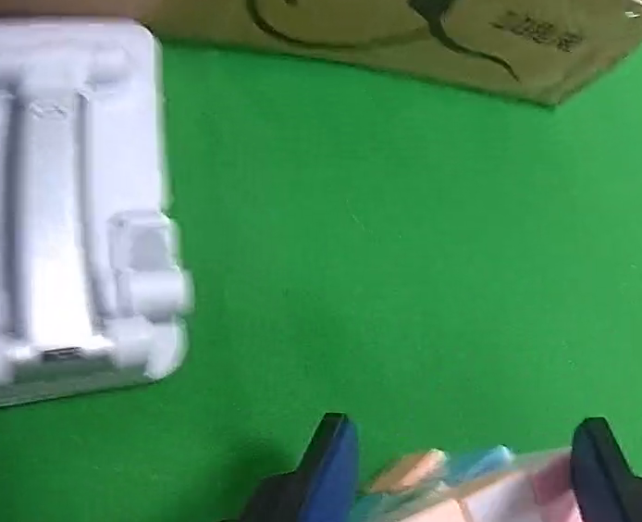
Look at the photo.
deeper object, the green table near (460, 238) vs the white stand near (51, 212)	green table
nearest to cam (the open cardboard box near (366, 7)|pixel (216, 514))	pixel (216, 514)
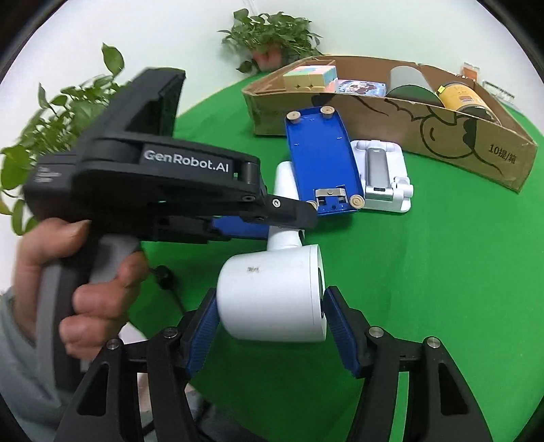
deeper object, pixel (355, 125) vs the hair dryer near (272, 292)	pixel (355, 125)
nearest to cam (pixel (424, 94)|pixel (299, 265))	pixel (299, 265)
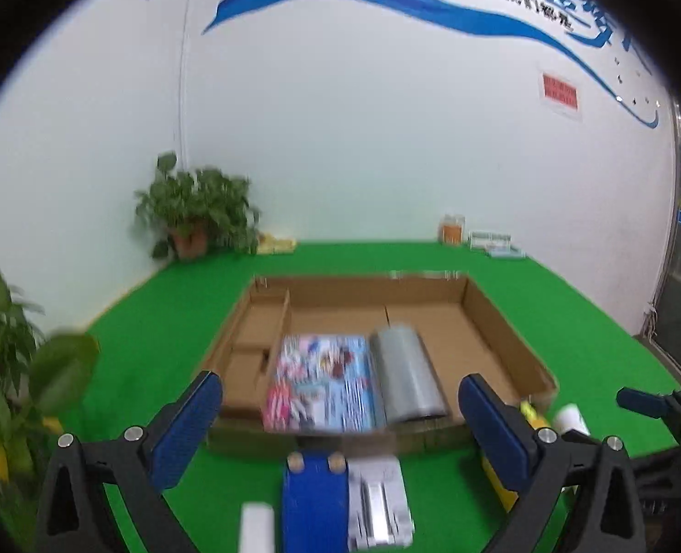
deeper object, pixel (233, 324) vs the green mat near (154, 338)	green mat near (154, 338)
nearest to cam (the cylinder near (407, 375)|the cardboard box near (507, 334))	cylinder
